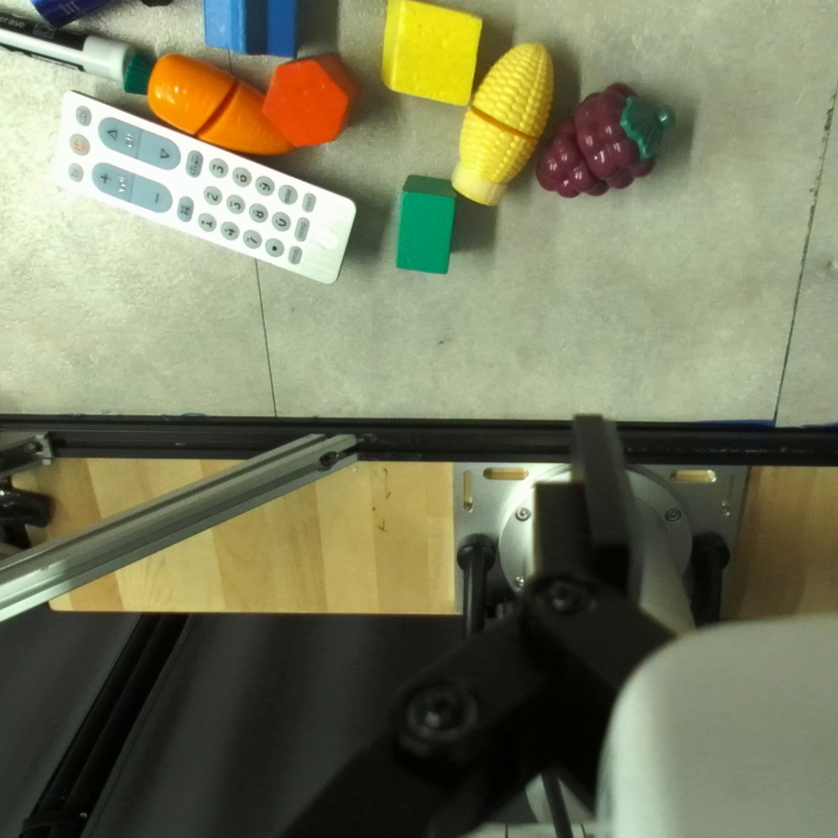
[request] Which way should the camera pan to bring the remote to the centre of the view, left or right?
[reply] Left.
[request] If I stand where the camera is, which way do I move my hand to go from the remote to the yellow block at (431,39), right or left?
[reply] Right.
